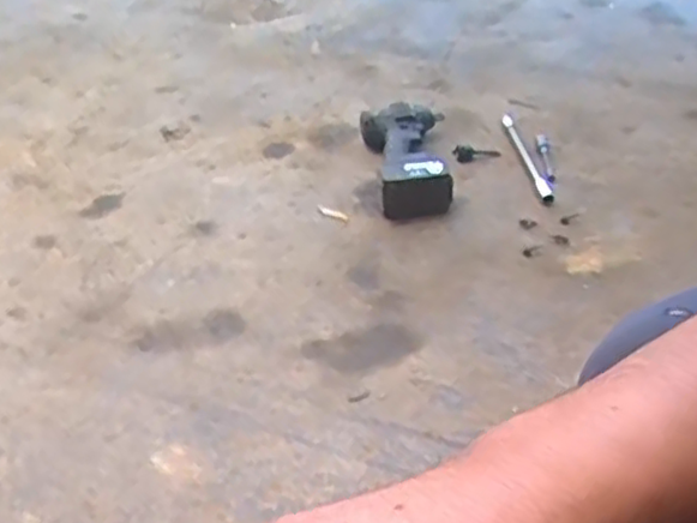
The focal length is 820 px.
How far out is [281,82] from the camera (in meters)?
1.657

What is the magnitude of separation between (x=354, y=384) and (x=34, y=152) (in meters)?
0.813

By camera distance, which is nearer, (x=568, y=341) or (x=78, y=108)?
(x=568, y=341)

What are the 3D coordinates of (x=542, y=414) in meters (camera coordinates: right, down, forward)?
(0.070, 0.055, 0.292)

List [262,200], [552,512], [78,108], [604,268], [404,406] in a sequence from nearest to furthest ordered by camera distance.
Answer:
[552,512]
[404,406]
[604,268]
[262,200]
[78,108]

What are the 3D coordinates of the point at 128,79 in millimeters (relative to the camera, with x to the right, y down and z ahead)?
(-456, -377, 1707)

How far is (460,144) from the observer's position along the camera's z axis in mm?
1470

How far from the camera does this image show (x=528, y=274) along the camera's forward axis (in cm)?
120.1

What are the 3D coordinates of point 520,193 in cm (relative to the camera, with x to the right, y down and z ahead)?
(28.6, -11.3, 135.7)

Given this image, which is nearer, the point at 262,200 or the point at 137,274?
the point at 137,274

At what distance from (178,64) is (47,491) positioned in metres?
1.020

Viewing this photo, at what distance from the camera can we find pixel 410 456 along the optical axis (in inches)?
38.65

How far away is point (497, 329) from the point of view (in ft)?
3.634

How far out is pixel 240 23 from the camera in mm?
1868

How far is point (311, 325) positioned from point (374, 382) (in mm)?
139

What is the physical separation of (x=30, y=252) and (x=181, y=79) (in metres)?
0.549

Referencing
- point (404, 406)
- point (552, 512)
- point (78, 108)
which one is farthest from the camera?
point (78, 108)

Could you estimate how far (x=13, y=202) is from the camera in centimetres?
138.3

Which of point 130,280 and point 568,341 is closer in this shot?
point 568,341

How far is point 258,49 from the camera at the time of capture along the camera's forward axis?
5.779 feet

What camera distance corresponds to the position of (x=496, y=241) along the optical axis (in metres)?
1.247

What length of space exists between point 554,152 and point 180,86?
0.752 metres

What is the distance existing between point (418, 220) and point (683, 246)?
16.38 inches
